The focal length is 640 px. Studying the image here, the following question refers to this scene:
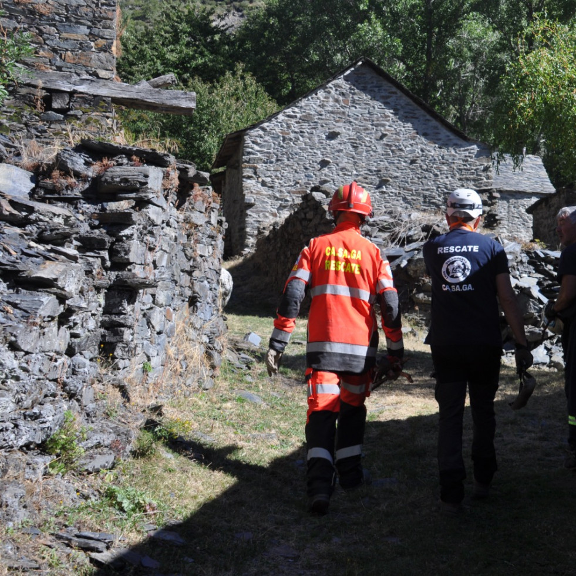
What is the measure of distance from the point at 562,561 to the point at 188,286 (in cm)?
502

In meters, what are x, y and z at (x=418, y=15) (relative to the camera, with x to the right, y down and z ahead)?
(6.33, -13.23, 31.22)

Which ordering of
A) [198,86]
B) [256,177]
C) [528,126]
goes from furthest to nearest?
[198,86]
[256,177]
[528,126]

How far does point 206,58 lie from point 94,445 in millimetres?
28908

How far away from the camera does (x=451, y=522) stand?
3.80 m

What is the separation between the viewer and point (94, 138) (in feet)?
21.1

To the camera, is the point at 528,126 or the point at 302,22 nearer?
the point at 528,126

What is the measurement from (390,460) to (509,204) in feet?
76.8

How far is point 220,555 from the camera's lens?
344 cm

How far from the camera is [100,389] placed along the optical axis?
4824 millimetres

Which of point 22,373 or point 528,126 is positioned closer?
point 22,373

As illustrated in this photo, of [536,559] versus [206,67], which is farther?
[206,67]

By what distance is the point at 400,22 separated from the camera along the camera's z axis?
3144cm

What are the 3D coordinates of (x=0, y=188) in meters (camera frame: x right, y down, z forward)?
(-2.30, -0.79, 5.14)

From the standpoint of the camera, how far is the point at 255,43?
1308 inches

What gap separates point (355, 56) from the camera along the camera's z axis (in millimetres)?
31203

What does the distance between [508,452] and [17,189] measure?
14.9 feet

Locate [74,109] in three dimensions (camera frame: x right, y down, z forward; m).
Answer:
(-2.47, -2.06, 7.44)

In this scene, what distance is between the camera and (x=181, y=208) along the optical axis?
23.2ft

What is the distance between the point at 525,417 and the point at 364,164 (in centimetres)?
1392

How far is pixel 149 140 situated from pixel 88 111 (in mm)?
993

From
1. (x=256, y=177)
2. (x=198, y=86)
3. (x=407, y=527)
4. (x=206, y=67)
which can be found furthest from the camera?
(x=206, y=67)

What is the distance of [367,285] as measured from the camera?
171 inches
